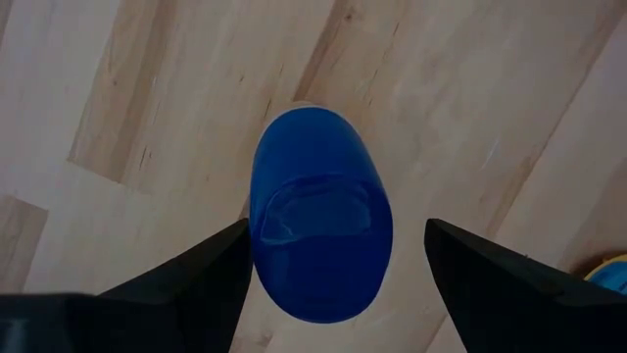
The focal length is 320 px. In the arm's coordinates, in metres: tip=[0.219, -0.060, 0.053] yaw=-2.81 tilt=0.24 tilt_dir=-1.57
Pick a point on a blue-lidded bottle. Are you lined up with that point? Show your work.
Blue-lidded bottle: pixel (320, 215)
Spot straight below the gripper: (344, 235)
Error right in the picture ~ -0.011 m
Error up in the picture ~ 0.012 m
Picture right, in the arm's axes = (cos(yaw), sin(yaw)) = (cos(-2.81), sin(-2.81)) = (-0.946, -0.326)
Picture up, in the arm's axes = (-sin(yaw), cos(yaw)) = (0.326, -0.946)
Move = error right * picture right + error up * picture up = -0.011 * (-0.946, -0.326) + 0.012 * (0.326, -0.946) = (0.014, -0.008) m
Goal = tip + move = (0.219, -0.060) + (0.014, -0.008) = (0.233, -0.068) m
Distance to move = sqrt(0.014**2 + (-0.008)**2) = 0.016 m
Lined up (within 0.02 m)? 0.016 < 0.02, so yes
